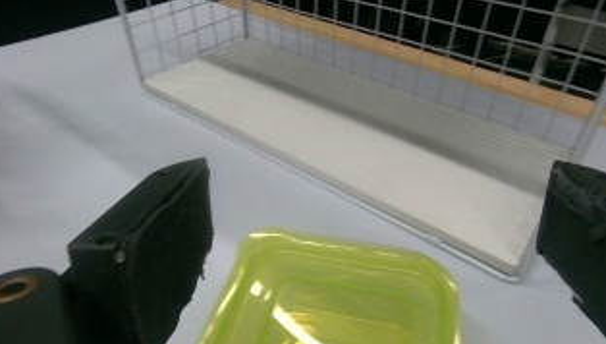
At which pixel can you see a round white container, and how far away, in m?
I can't tell, because I don't see any round white container.

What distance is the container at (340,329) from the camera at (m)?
Roughly 0.239m.

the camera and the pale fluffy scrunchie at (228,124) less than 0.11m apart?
The camera can't see the pale fluffy scrunchie from here.

